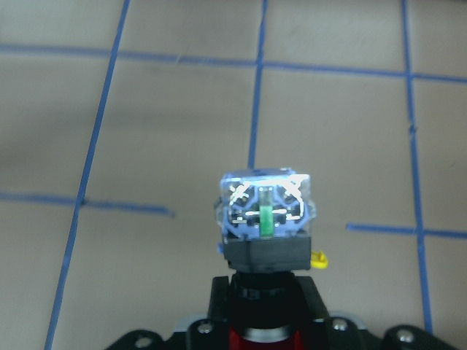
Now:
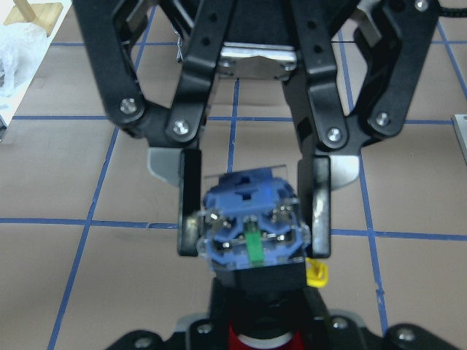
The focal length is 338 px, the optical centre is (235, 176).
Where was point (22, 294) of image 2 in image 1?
[50, 124]
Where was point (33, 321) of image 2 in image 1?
[65, 148]
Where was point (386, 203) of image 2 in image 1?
[424, 50]
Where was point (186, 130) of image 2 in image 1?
moved
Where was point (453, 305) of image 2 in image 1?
out of view
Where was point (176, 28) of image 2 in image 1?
moved
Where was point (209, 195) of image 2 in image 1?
moved
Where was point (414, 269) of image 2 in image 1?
[446, 112]
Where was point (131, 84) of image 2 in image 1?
moved
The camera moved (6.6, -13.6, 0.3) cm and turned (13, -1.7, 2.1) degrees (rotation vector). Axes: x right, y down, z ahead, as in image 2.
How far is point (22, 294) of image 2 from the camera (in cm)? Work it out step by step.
Same point in image 1: (50, 124)
Lens distortion: small
Without the rotation = (50, 124) rotated by (-13, 1.7, -2.1) degrees = (64, 208)
Shift in y = 208 - 294 = -86 px
Pixels from centre = 208 - 176 = 32 px
Depth = (focal length * move down - pixels from centre * move ahead) / shift = (338 * (-13.6) - 32 * 0.3) / (-86) = (-4596.8 - 9.6) / (-86) = -4606.4 / (-86) = 53.6 cm
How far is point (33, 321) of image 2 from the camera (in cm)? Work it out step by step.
Same point in image 1: (65, 148)
Lens distortion: small
Without the rotation = (65, 148) rotated by (-13, 1.7, -2.1) degrees = (76, 231)
Shift in y = 231 - 321 = -90 px
Pixels from centre = 231 - 176 = 55 px
Depth = (focal length * move down - pixels from centre * move ahead) / shift = (338 * (-13.6) - 55 * 0.3) / (-90) = (-4596.8 - 16.5) / (-90) = -4613.3 / (-90) = 51.3 cm
